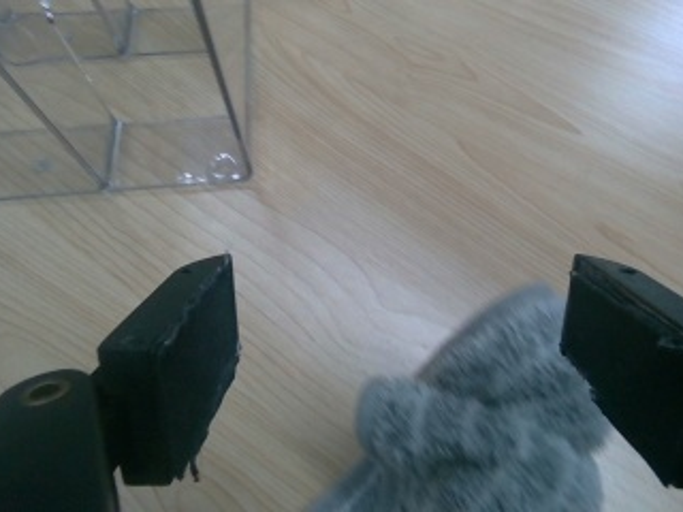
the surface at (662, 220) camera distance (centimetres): 25.1
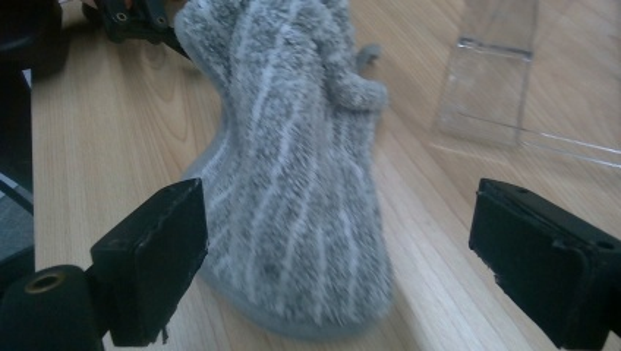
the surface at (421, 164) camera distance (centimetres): 18.2
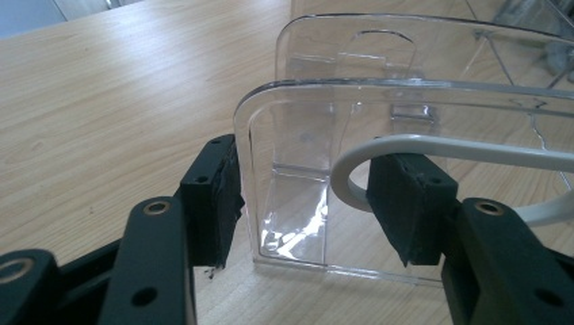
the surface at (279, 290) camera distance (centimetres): 18.0
